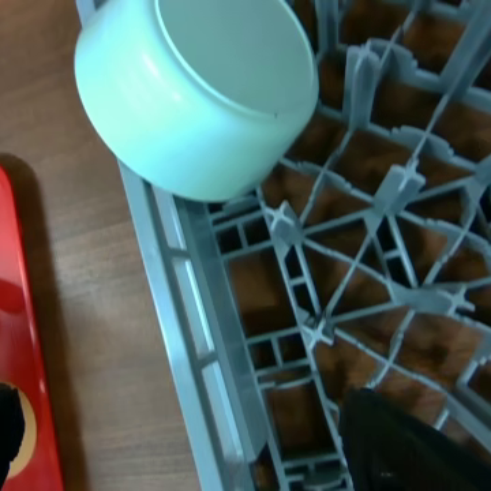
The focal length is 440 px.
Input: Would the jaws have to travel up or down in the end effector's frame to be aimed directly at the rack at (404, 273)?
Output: down
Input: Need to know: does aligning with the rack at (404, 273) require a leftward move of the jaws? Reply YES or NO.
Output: NO
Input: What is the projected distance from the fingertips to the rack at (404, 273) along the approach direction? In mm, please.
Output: 141 mm
